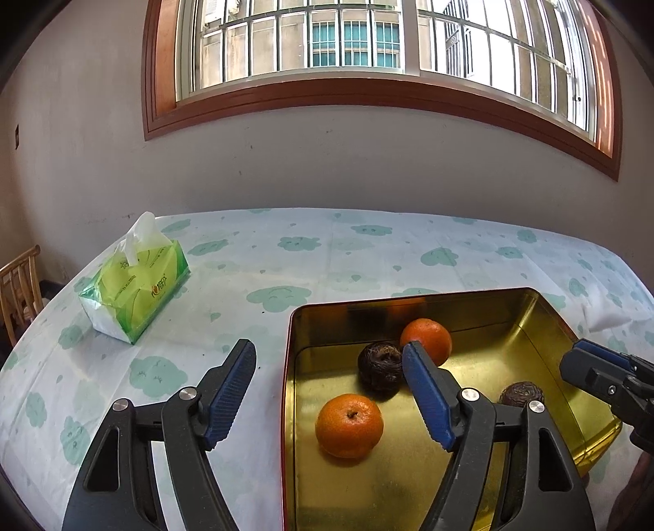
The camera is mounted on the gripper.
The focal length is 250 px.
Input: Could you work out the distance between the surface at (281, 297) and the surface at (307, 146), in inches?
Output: 16.5 in
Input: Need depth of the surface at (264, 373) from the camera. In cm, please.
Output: 18.8 cm
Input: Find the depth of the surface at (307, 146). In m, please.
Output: 0.532 m
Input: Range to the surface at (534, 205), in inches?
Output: 19.7 in
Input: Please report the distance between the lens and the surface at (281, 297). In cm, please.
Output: 26.9 cm
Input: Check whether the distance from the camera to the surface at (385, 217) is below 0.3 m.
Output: no
